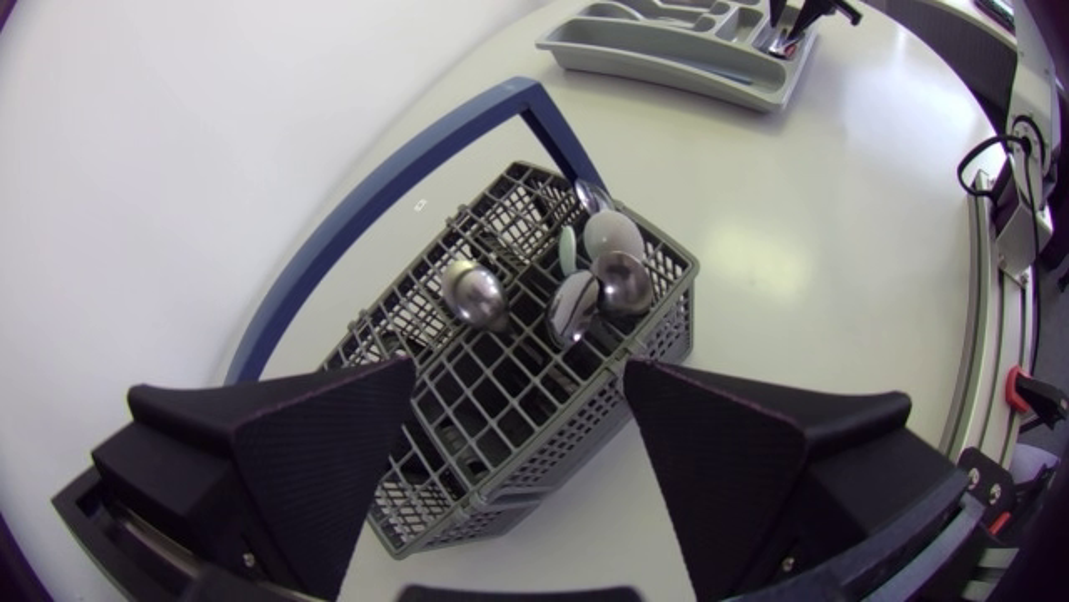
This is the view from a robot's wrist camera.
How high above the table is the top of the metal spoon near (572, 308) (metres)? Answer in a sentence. Its top is 0.139 m up.
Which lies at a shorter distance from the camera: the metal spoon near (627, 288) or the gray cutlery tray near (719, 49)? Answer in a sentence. It looks like the metal spoon is nearer.
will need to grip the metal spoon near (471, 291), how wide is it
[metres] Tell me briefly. 0.031 m
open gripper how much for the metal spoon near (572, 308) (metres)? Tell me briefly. Roughly 0.019 m.
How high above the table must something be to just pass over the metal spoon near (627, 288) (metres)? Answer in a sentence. It reaches 0.143 m.
